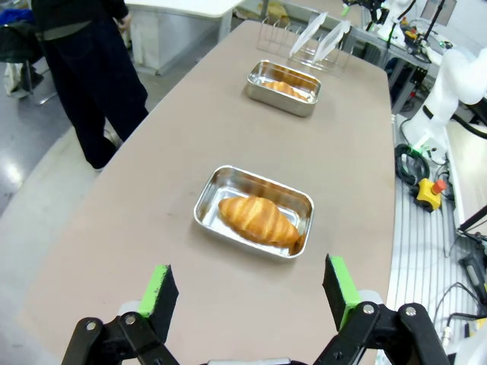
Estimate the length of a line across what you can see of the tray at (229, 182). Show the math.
Real size ≈ 12.2 cm
Edges: (242, 245), (268, 180)
Apparent size = sqrt((268 - 242)^2 + (245 - 180)^2) = 70 px
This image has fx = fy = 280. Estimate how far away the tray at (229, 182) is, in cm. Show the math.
Depth = focal length * real size / apparent size = 280 * 12.2 / 70 = 48.8 cm
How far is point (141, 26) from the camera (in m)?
1.776
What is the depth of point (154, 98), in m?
1.922
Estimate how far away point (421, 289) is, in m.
0.601
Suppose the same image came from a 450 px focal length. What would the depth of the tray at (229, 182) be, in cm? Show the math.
Depth = focal length * real size / apparent size = 450 * 12.2 / 70 = 78.4 cm
